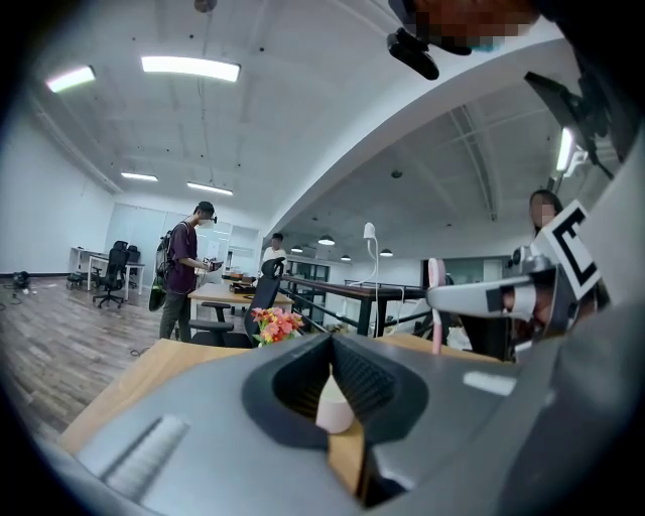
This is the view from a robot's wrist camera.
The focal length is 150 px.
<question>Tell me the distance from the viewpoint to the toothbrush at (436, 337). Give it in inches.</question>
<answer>5.2 in or so.</answer>
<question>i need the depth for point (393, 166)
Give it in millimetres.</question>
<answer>Roughly 2715 mm from the viewpoint.</answer>
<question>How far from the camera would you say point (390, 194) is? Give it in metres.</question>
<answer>Looks like 3.618 m.</answer>
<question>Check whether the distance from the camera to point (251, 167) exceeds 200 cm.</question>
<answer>Yes</answer>
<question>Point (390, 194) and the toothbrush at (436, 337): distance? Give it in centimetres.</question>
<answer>Estimated: 421.0 cm.</answer>
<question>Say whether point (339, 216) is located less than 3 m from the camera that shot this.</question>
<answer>No</answer>
